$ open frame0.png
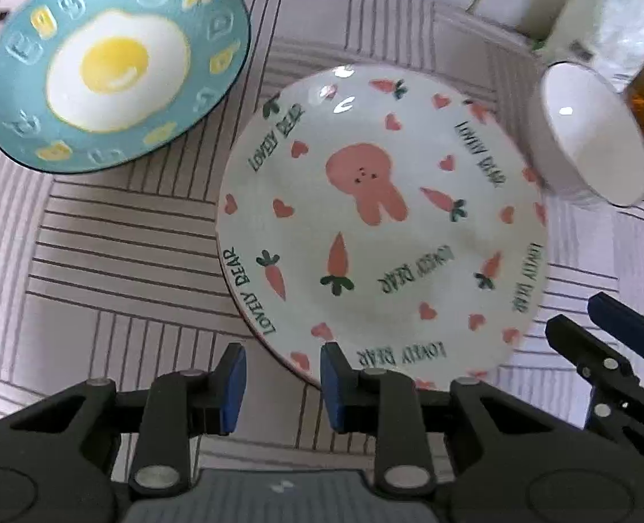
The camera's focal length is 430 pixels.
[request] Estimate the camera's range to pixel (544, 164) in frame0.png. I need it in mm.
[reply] approx. 269 millimeters
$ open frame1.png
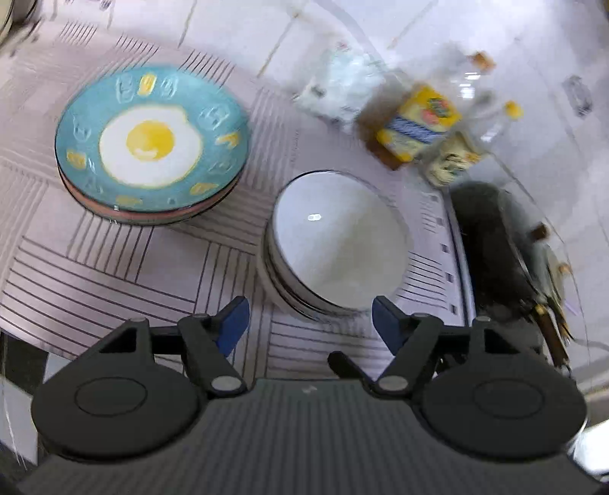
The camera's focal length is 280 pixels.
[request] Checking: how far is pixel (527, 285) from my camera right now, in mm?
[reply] approx. 427 millimeters
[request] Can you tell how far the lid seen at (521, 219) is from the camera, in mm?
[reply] approx. 514 millimeters
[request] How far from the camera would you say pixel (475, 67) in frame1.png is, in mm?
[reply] approx. 313 millimeters
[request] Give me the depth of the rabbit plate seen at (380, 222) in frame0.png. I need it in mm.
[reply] approx. 253 millimeters
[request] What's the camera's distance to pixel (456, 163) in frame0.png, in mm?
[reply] approx. 269 millimeters
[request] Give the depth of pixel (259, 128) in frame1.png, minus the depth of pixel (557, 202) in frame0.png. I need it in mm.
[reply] 59 millimeters
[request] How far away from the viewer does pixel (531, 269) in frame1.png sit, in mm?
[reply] approx. 471 millimeters
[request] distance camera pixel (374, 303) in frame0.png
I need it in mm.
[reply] approx. 240 millimeters
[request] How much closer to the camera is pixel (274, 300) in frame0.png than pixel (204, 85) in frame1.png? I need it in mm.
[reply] 65 millimeters
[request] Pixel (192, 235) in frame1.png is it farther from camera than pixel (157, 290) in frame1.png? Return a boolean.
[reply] true
